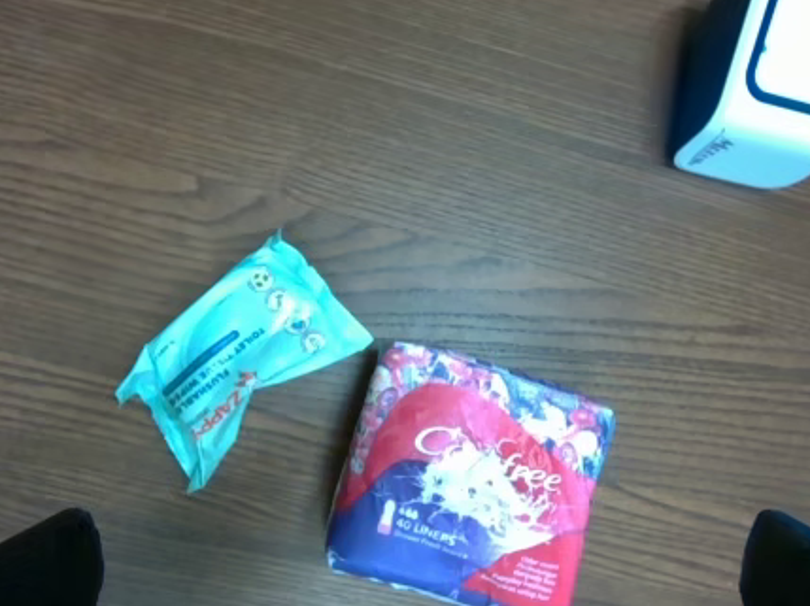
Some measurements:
Input: Where's the teal packet seen at [267, 327] relative to the claw, left or right?
Output: left
Input: What is the depth gap between the gripper fingertips and the teal packet seen at [267, 327], along the approach direction only (cm)?
Output: 22.4
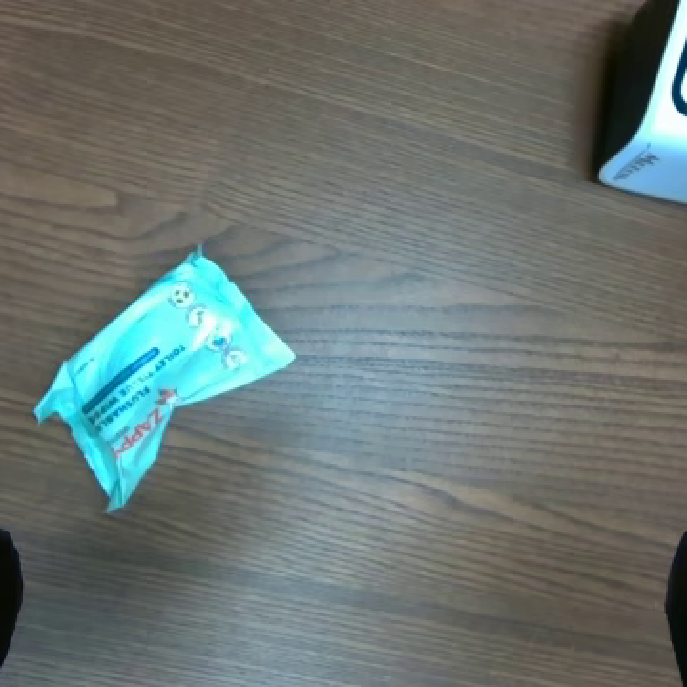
Input: Where's the teal packet seen at [187, 344] relative to the claw, left or right?
Output: left
Input: What is the depth gap between the gripper fingertips and the teal packet seen at [187, 344], along the approach direction only (cm)?
Output: 22.4
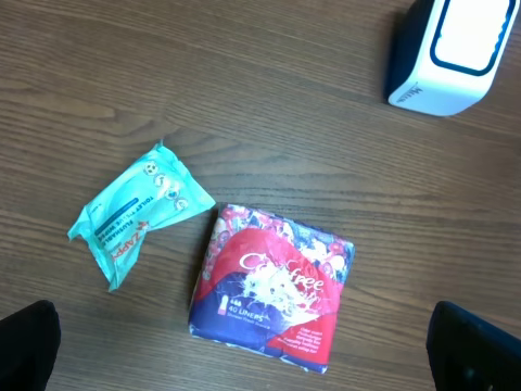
Input: Where's the teal packet seen at [154, 196] relative to the claw, left or right?
Output: left
Input: What is the depth gap between the gripper fingertips and the teal packet seen at [154, 196], along the approach direction only (cm)?
Output: 22.4
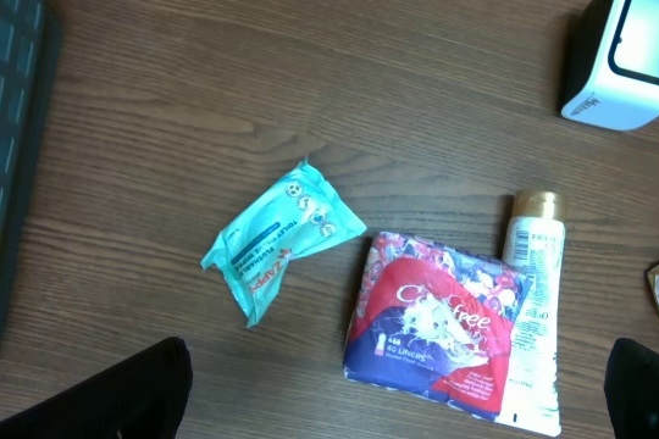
Input: Where's the teal packet seen at [298, 221] relative to the claw, left or right?
Output: left
Input: What is the depth gap between the gripper fingertips and the white printed plastic tube seen at [537, 229], along the approach direction only (cm)?
Output: 23.2
